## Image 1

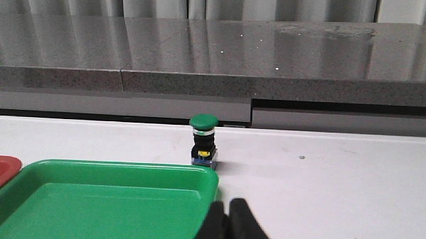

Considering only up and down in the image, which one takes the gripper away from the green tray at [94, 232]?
up
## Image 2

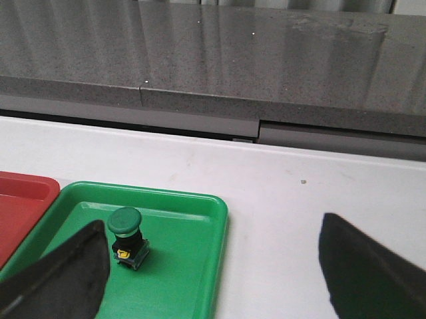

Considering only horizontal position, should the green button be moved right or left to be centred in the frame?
right
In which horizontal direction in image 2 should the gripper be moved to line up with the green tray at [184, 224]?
left
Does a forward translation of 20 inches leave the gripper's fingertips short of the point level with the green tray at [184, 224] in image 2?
no
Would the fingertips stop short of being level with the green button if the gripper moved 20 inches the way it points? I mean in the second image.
no
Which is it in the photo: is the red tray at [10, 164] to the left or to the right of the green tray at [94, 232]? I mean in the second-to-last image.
left
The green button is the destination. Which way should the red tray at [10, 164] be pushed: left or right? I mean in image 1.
right
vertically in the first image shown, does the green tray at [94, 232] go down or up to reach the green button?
up
